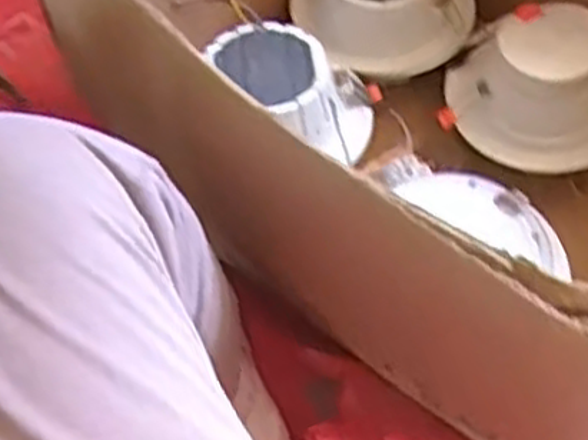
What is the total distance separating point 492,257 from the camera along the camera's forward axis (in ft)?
1.60

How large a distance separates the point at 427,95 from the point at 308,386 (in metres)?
0.31

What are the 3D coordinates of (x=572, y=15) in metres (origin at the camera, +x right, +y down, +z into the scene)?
(0.251, -0.184, 0.852)

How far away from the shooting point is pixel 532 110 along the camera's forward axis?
84.8 cm

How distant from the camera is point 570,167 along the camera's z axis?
2.887 feet

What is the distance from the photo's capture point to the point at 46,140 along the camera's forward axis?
1.467ft

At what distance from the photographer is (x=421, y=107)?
36.93 inches

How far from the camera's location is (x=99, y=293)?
1.318 feet

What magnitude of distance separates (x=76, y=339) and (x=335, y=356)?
0.47m

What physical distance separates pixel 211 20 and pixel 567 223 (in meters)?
0.38

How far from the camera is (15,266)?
38.9 cm

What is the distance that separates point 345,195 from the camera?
54.1 cm

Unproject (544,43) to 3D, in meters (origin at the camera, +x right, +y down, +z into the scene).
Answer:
(0.225, -0.159, 0.852)

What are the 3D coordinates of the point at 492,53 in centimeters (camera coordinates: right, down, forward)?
(18.3, -15.3, 87.9)

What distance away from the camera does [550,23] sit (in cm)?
86.0

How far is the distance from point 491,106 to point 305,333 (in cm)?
27.1
